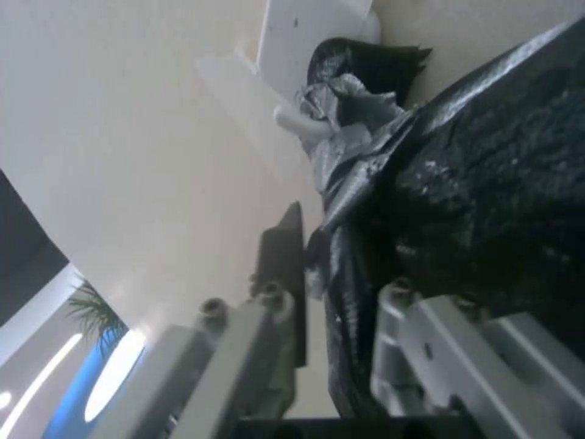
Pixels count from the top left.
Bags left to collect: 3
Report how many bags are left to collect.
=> 3 bags
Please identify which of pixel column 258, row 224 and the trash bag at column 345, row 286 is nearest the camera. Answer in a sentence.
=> Weighing pixel column 258, row 224 against the trash bag at column 345, row 286 for camera distance, the nearer is the trash bag at column 345, row 286.
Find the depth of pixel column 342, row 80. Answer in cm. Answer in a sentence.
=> The distance between the lens and pixel column 342, row 80 is 11.7 centimeters.
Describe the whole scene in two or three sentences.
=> A black plastic bag hangs against a pale surface, with its gathered top by a white hook. The gripper's grey fingers reach in from the bottom of the view. At the lower left, bright lights, a patch of blue and some spiky green leaves show in the background.
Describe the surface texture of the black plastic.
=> It is shiny and wrinkled, with creases that catch the light.
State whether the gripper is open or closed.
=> It is open.
